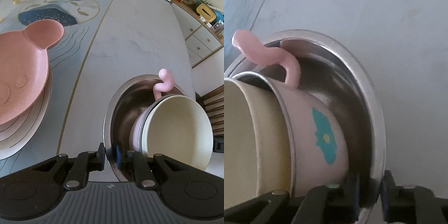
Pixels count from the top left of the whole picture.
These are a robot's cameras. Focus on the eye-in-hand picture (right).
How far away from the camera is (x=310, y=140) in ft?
0.42

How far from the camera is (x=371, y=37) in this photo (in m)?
0.22

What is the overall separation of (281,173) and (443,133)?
124 mm

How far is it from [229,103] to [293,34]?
0.07 m

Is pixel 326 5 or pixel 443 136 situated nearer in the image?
pixel 443 136

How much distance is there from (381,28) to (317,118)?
0.408ft

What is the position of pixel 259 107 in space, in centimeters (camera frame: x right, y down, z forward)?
(-4.0, -0.3, 12.7)

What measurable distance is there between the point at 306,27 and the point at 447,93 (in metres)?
0.17

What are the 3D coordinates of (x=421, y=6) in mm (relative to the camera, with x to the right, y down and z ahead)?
(76, -98, 205)

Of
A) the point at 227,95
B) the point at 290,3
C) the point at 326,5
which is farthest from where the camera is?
the point at 290,3

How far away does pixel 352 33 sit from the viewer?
0.23 metres

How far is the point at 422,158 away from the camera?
7.09 inches

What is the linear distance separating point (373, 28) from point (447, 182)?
5.97 inches

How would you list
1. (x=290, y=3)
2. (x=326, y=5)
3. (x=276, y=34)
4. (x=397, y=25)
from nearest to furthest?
(x=276, y=34) → (x=397, y=25) → (x=326, y=5) → (x=290, y=3)

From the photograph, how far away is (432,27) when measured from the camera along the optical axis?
196mm

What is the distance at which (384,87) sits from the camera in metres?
0.21

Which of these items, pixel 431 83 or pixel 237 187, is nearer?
pixel 237 187

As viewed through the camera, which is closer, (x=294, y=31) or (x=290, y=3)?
(x=294, y=31)

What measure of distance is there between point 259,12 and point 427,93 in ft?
0.82

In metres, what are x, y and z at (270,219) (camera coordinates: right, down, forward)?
(-0.022, 0.034, 0.072)

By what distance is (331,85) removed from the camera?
17.0 centimetres

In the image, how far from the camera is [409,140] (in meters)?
0.19

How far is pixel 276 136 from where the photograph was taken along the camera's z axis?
123 millimetres
